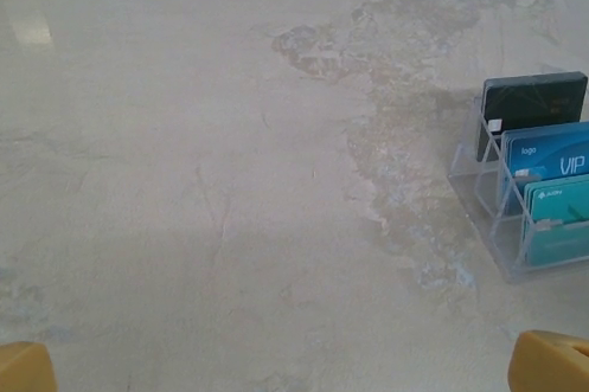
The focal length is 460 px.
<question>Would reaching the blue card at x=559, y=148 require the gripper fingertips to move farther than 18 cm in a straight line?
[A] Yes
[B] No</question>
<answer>A</answer>
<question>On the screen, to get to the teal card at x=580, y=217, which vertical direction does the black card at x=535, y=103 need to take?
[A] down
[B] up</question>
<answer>A</answer>
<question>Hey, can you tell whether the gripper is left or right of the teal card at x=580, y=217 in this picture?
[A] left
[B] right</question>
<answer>A</answer>
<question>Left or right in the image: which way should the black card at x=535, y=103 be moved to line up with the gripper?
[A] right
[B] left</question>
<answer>B</answer>
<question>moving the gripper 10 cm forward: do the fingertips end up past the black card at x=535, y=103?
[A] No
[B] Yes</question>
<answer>A</answer>
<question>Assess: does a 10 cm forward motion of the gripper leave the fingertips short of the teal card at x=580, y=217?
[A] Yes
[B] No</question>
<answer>A</answer>
